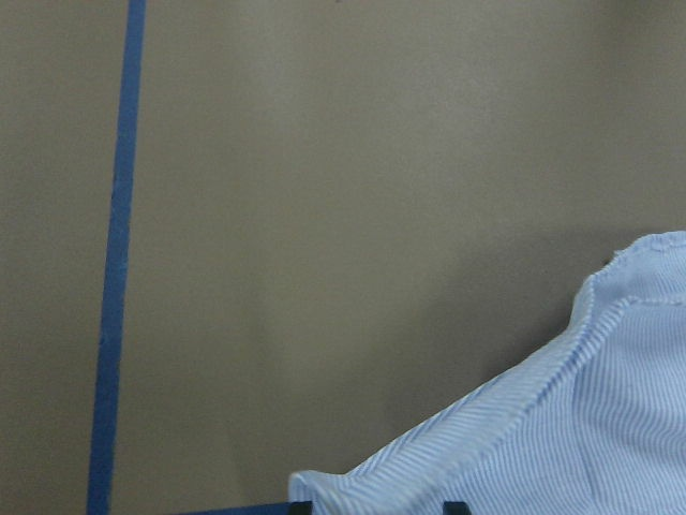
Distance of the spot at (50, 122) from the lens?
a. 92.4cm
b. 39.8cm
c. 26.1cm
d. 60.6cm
c
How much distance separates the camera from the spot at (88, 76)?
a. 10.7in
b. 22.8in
a
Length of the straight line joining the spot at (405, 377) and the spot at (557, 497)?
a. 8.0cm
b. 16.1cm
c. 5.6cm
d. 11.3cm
a
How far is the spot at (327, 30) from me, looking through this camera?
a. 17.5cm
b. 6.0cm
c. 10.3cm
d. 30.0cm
d
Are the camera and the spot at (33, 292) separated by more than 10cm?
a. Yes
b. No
a
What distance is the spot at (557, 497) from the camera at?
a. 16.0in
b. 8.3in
b
